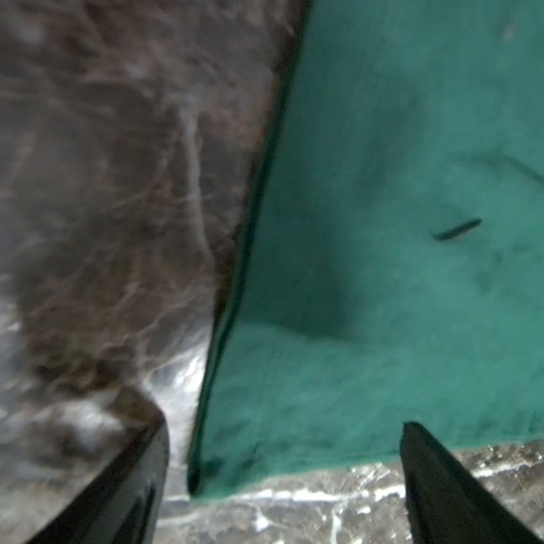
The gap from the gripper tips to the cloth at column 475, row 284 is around 9.8cm.
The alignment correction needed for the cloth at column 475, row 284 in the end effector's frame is 8.2cm to the right and 2.4cm up.
